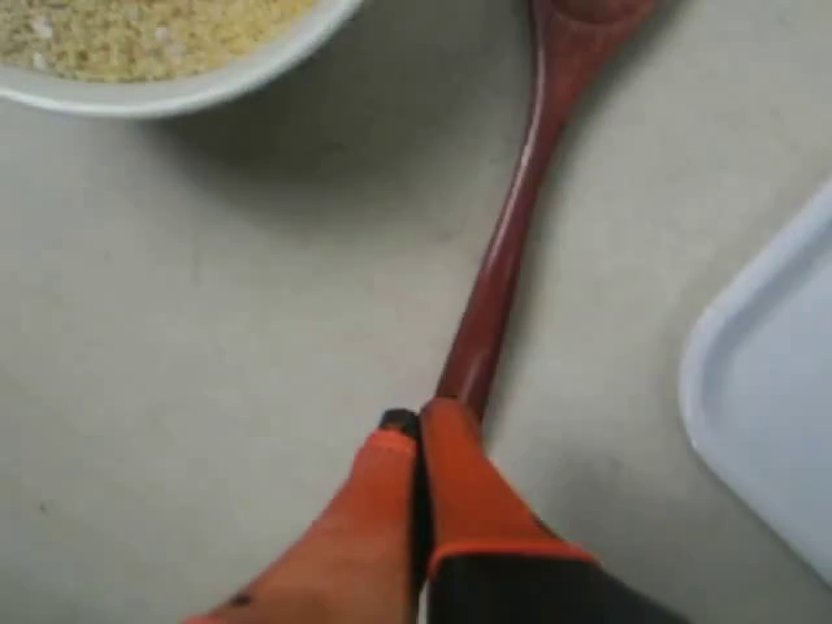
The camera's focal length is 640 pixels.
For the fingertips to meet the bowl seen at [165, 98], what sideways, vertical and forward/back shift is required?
Left: 1.9 inches, then up: 2.5 inches, then forward: 1.0 inches.

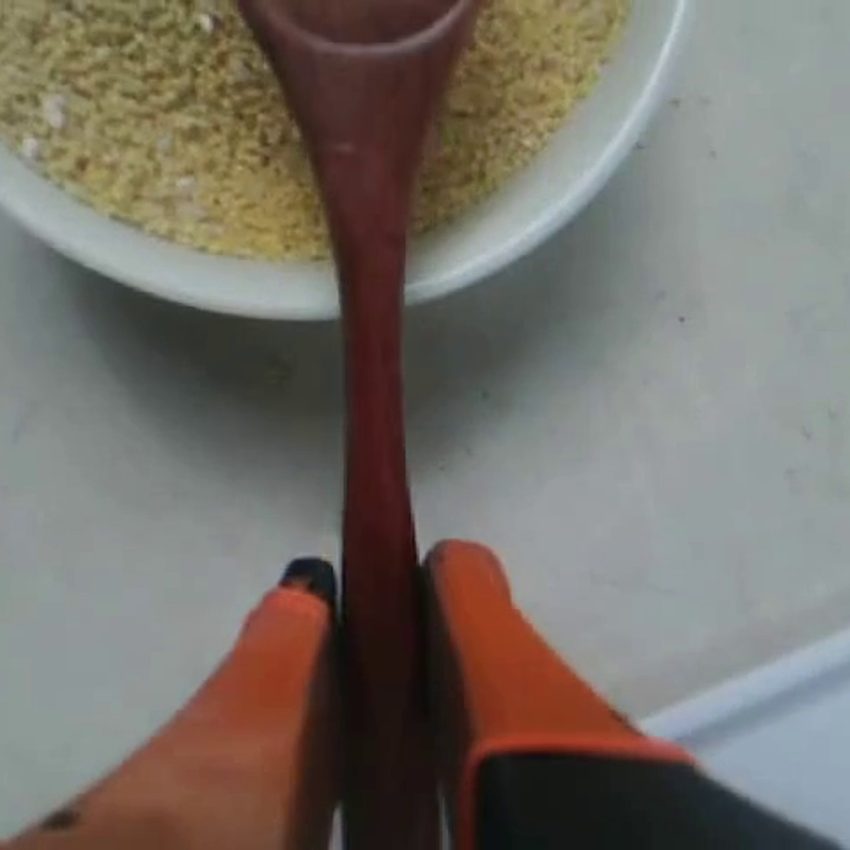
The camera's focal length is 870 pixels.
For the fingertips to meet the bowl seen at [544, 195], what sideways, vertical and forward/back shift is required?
Right: 1.0 inches, then up: 2.1 inches, then forward: 1.5 inches.

